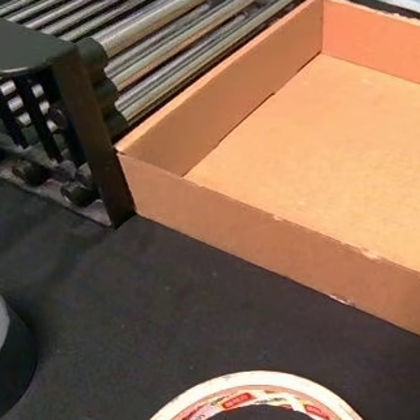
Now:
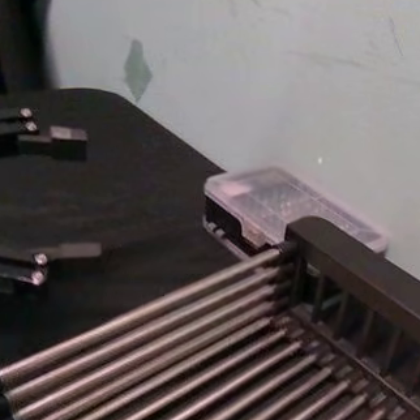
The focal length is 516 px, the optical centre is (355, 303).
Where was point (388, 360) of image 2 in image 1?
out of view
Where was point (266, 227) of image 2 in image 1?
out of view
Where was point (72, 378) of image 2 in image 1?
out of view
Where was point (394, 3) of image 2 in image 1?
out of view
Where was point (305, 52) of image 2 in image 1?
out of view
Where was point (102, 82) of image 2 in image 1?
out of view
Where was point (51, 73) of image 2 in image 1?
out of view
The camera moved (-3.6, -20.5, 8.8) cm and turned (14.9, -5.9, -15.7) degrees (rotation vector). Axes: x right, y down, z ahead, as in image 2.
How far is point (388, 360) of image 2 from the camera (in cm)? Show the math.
Match in image 1: out of view, so can't triangulate
Depth ≈ 35.1 cm
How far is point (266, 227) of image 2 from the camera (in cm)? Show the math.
Match in image 1: out of view, so can't triangulate
Depth ≈ 43.2 cm
